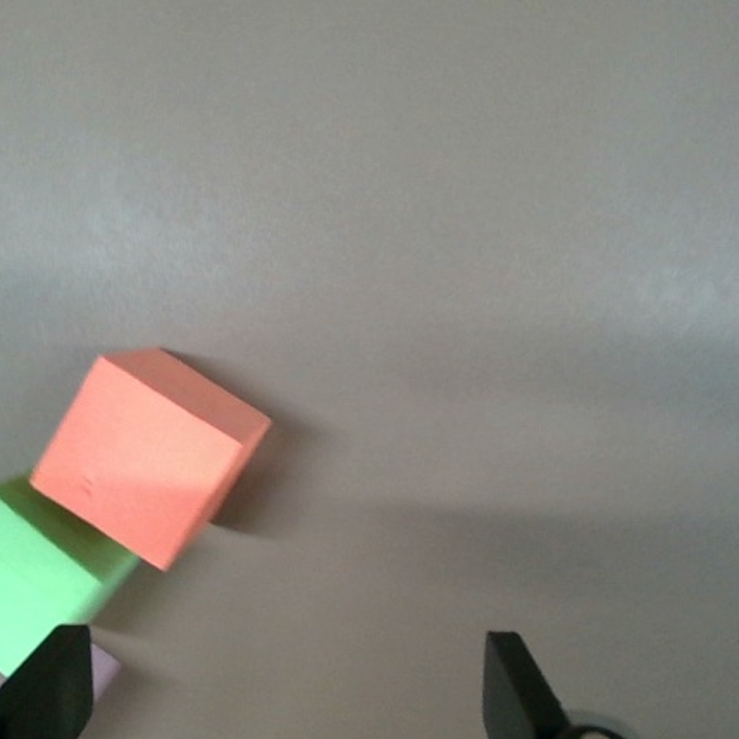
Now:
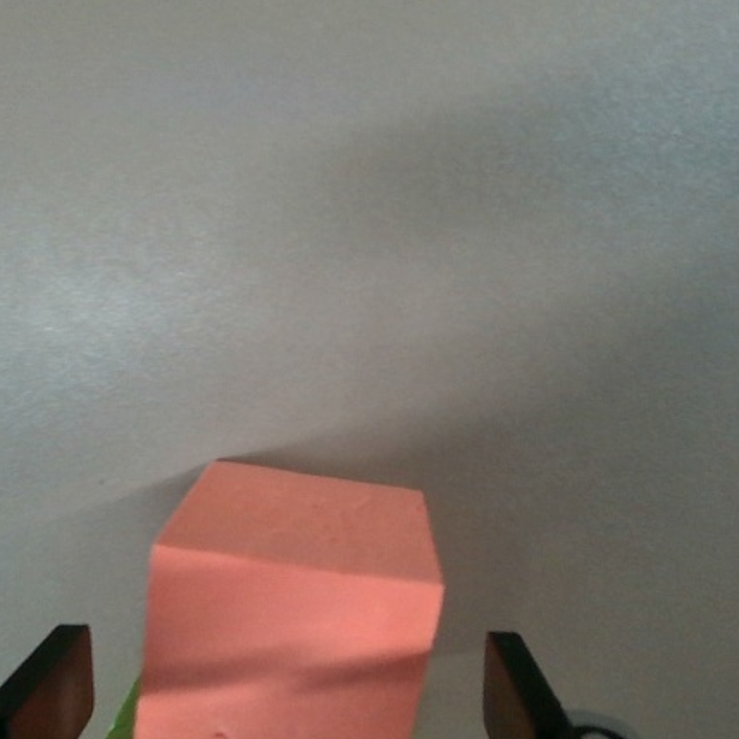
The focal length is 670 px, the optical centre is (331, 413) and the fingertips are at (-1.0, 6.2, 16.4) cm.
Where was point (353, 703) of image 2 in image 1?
[166, 493]
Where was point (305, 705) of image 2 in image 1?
[140, 482]
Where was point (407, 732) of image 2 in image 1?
[188, 522]
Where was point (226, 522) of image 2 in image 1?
[144, 370]
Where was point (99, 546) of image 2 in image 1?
[63, 369]
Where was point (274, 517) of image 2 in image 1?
[173, 381]
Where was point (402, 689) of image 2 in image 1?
[195, 496]
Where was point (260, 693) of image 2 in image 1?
[119, 465]
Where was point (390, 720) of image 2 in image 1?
[182, 512]
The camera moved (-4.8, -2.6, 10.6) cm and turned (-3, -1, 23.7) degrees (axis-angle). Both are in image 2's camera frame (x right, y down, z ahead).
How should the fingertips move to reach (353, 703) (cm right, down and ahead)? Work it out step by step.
Same point in image 1: (166, 493)
Lens distortion: small
Corrected for the turn = (166, 493) rotated by (3, 1, -23.7) degrees = (218, 515)
Shift in y = 515 - 703 = -188 px
Pixels from centre = 515 - 413 = 102 px
Depth = (focal length · move down - pixels from centre · move ahead) / shift = (670 · (-2.6) - 102 · 10.6) / (-188) = (-1742 - 1081.2) / (-188) = -2823.2 / (-188) = 15.0 cm
Right of the camera = (x - centre x) · depth / focal length = (353 - 331) · 15.0 / 670 = 0.5 cm
Down from the camera = (y - centre y) · depth / focal length = (703 - 413) · 15.0 / 670 = 6.5 cm
Offset = (right, down, depth) - fingertips = (0.5, 6.5, 15.0) - (-1.0, 6.2, 16.4) = (1.5, 0.3, -1.4) cm
Would closing now pinch that exact spot? yes
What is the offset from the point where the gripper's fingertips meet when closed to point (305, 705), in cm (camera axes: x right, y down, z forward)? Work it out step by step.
Same point in image 1: (140, 482)
Lens distortion: small
Corrected for the turn = (140, 482) rotated by (3, 1, -23.7) degrees = (190, 515)
Shift in y = 515 - 705 = -190 px
Pixels from centre = 515 - 413 = 102 px
Depth = (focal length · move down - pixels from centre · move ahead) / shift = (670 · (-2.6) - 102 · 10.6) / (-190) = (-1742 - 1081.2) / (-190) = -2823.2 / (-190) = 14.9 cm
Right of the camera = (x - centre x) · depth / focal length = (305 - 331) · 14.9 / 670 = -0.6 cm
Down from the camera = (y - centre y) · depth / focal length = (705 - 413) · 14.9 / 670 = 6.5 cm
Offset = (right, down, depth) - fingertips = (-0.6, 6.5, 14.9) - (-1.0, 6.2, 16.4) = (0.4, 0.3, -1.5) cm
Would closing now pinch that exact spot? yes
